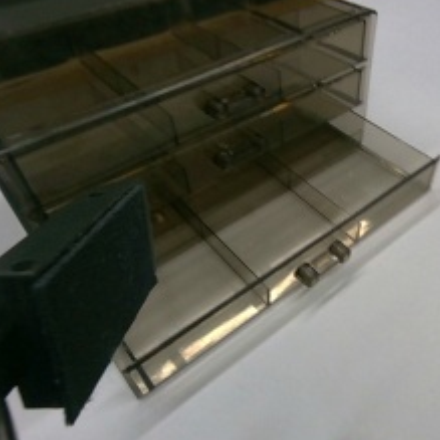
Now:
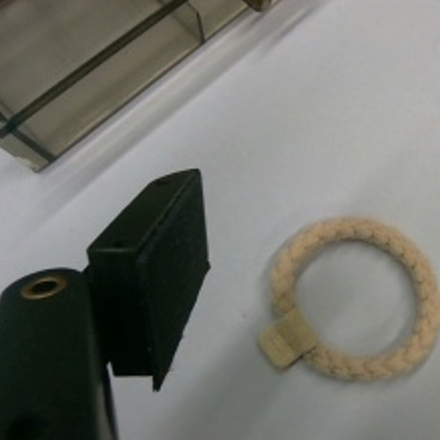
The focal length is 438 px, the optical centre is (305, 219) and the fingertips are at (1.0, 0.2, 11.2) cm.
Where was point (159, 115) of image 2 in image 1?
[232, 358]
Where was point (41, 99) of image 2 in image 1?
[158, 348]
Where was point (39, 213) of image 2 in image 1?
[134, 432]
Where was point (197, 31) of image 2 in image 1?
[266, 300]
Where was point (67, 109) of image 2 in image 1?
[173, 353]
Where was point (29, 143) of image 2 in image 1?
[143, 376]
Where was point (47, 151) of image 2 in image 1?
[151, 382]
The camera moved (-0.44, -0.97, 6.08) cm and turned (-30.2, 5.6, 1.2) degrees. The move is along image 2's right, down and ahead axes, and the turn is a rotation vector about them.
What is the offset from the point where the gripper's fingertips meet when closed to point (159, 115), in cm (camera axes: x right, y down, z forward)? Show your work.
In image 1: (232, 358)
Lens distortion: small
With the camera's turn undone = (232, 358) rotated by (30.2, -5.6, -1.2) degrees = (189, 123)
Disparity in x = 189 - 159 = 30 px
Pixels from centre = 189 - 305 = -116 px
Depth = (focal length * move right - pixels from centre * move ahead) / disparity = (438 * (-0.44) - (-116) * 6.08) / 30 = (-192.72 - (-705.28)) / 30 = 512.56 / 30 = 17.1 cm
Right of the camera = (x - centre x) * depth / focal length = (159 - 305) * 17.1 / 438 = -5.7 cm
Down from the camera = (y - centre y) * depth / focal length = (115 - 219) * 17.1 / 438 = -4.1 cm
From the fingertips = (right, down, depth) - fingertips = (-5.7, -4.1, 17.1) - (1.0, 0.2, 11.2) = (-6.7, -4.3, 5.9) cm
Would the fingertips close on that exact spot? no
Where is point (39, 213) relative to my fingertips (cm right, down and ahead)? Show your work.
In image 1: (134, 432)
Lens distortion: small
With the camera's turn undone = (134, 432) rotated by (30.2, -5.6, -1.2) degrees = (105, 193)
Disparity in x = 105 - 39 = 66 px
Pixels from centre = 105 - 305 = -200 px
Depth = (focal length * move right - pixels from centre * move ahead) / disparity = (438 * (-0.44) - (-200) * 6.08) / 66 = (-192.72 - (-1216)) / 66 = 1023.28 / 66 = 15.5 cm
Right of the camera = (x - centre x) * depth / focal length = (39 - 305) * 15.5 / 438 = -9.4 cm
Down from the camera = (y - centre y) * depth / focal length = (213 - 219) * 15.5 / 438 = -0.2 cm
From the fingertips = (right, down, depth) - fingertips = (-9.4, -0.2, 15.5) - (1.0, 0.2, 11.2) = (-10.4, -0.4, 4.3) cm
Would the fingertips close on that exact spot? no
